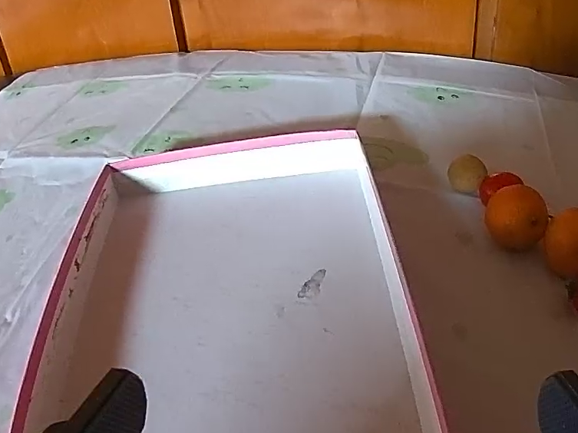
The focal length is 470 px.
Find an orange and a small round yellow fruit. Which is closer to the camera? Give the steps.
Orange: at (517, 215), depth ≈ 26.2 cm
Small round yellow fruit: at (466, 173), depth ≈ 31.4 cm
Depths: 26.2 < 31.4
Closer: orange
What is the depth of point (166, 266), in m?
0.27
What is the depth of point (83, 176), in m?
0.36
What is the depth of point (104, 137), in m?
0.40
